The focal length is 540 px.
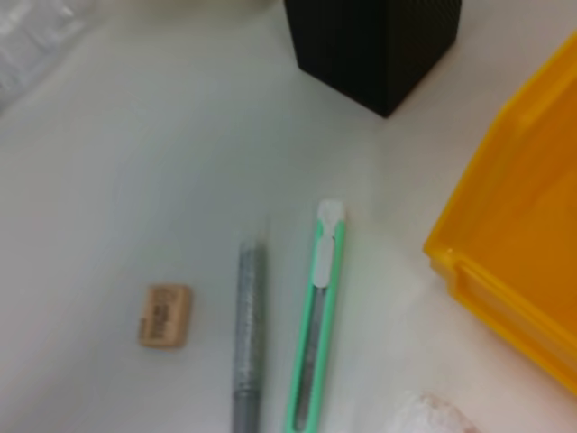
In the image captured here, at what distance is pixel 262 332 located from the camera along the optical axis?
0.919 feet

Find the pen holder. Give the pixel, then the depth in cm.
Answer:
(374,46), 28.0 cm

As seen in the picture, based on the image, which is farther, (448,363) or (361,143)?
(361,143)

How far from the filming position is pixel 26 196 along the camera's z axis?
13.32 inches

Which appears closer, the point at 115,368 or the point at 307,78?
the point at 115,368

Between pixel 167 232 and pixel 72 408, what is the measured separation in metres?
0.103

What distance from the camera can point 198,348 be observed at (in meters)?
0.283

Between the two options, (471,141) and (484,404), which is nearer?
(484,404)

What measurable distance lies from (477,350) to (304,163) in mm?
137

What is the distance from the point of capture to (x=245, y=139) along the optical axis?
0.332 meters

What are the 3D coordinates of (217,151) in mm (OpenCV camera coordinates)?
(-47, -40, 331)

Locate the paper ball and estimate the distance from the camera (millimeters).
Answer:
[424,418], 251 millimeters

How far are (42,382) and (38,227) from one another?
9.1cm

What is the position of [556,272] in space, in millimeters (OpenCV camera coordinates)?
(127, 27, 268)

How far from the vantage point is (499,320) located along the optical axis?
0.773 feet

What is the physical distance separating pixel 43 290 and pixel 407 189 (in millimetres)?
212

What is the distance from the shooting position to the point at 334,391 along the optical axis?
265 mm

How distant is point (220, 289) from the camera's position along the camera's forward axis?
0.966 ft

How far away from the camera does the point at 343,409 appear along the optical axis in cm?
26.1

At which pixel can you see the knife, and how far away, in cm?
[317,316], 27.2 cm
